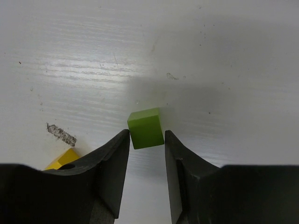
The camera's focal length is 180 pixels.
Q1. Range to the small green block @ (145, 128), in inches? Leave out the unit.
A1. 5.6

